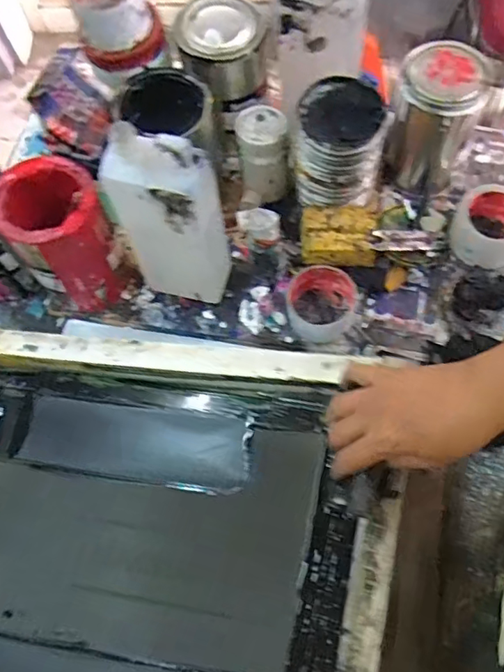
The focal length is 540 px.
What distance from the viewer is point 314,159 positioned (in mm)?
665

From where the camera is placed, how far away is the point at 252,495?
1.723 feet

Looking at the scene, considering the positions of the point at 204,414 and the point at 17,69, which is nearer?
the point at 204,414

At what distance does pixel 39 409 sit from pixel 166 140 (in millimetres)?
329

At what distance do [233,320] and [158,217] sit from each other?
171mm

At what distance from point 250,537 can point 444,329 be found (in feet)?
1.21

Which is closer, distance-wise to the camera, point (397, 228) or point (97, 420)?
point (97, 420)

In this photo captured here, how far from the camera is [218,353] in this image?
56.7 centimetres

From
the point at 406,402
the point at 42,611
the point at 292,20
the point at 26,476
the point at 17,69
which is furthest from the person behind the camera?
the point at 17,69

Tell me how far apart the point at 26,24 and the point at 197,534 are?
2.28 metres

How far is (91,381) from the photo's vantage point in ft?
2.10

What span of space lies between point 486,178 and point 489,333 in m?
0.25

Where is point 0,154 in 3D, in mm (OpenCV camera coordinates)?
(-902, -626, 2194)

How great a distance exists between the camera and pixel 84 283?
65.9 centimetres

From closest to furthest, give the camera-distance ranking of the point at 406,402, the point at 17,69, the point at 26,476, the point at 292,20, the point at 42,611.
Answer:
1. the point at 406,402
2. the point at 42,611
3. the point at 26,476
4. the point at 292,20
5. the point at 17,69

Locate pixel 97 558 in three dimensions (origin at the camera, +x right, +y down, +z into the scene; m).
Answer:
(-0.160, 0.237, 0.549)

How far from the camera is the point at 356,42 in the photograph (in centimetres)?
66.4

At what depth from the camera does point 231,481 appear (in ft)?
1.76

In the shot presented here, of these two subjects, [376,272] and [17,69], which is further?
[17,69]

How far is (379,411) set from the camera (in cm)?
39.9

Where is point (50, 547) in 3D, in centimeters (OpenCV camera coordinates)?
(-21.3, 23.1, 56.7)

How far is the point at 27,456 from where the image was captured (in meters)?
0.61

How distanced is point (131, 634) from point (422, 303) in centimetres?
51.8
